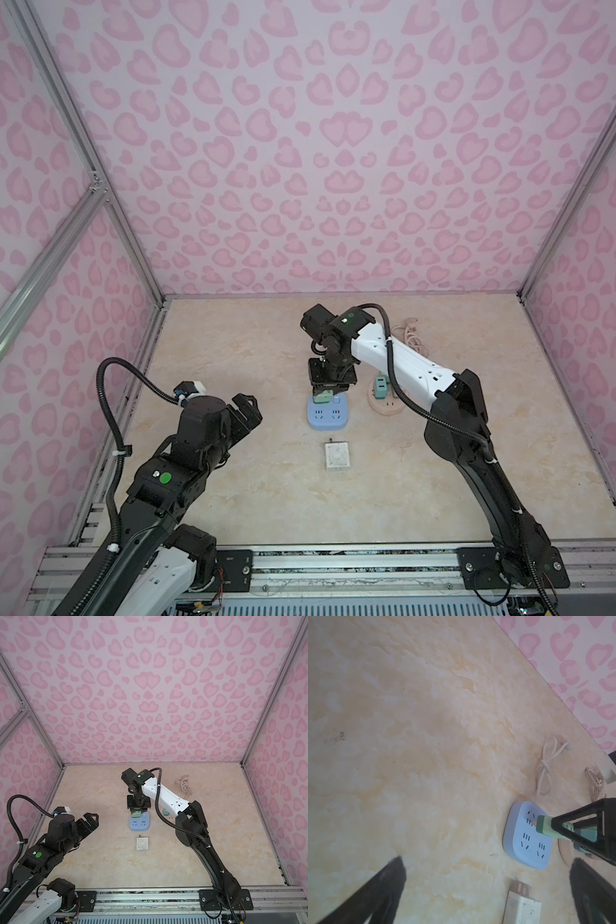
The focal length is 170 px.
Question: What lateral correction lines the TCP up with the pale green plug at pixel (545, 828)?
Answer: right: 9.8 cm

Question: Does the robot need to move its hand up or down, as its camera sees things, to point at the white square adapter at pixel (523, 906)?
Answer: down

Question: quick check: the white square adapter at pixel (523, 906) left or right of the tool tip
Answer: right

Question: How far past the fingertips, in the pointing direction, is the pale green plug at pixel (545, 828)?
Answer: around 14.3 cm

